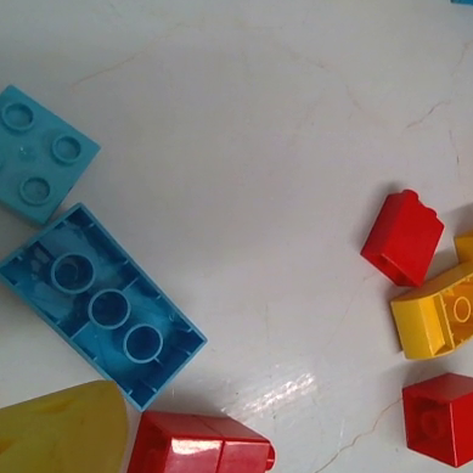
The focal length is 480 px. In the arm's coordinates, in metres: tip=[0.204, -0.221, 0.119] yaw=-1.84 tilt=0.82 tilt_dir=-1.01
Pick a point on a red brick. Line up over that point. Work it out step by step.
Red brick: at (198, 471)
Spot straight below the gripper: (165, 355)
Offset right in the picture ≈ 0.008 m
Offset up in the picture ≈ -0.036 m
Picture right, in the arm's axes = (cos(yaw), sin(yaw)) = (cos(-1.84), sin(-1.84)) = (-0.266, -0.964)
Picture up, in the arm's axes = (-sin(yaw), cos(yaw)) = (0.964, -0.266)
Move = offset right × picture right + offset up × picture up = 0.008 × (-0.266, -0.964) + (-0.036) × (0.964, -0.266) = (-0.037, 0.002) m
Goal = tip + move = (0.204, -0.221) + (-0.037, 0.002) = (0.167, -0.219) m
Length of the move = √((-0.037)² + 0.002²) = 0.037 m
Already lined up (within 0.02 m)? 0.037 ≥ 0.02, so no
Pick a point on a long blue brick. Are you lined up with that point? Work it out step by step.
Long blue brick: at (101, 319)
Spot straight below the gripper: (165, 355)
Offset right in the picture ≈ -0.021 m
Offset up in the picture ≈ 0.013 m
Picture right, in the arm's axes = (cos(yaw), sin(yaw)) = (cos(-1.84), sin(-1.84)) = (-0.266, -0.964)
Picture up, in the arm's axes = (-sin(yaw), cos(yaw)) = (0.964, -0.266)
Move = offset right × picture right + offset up × picture up = -0.021 × (-0.266, -0.964) + 0.013 × (0.964, -0.266) = (0.018, 0.017) m
Goal = tip + move = (0.204, -0.221) + (0.018, 0.017) = (0.222, -0.204) m
Length of the move = √(0.018² + 0.017²) = 0.025 m
Lined up (within 0.02 m)? 0.025 ≥ 0.02, so no
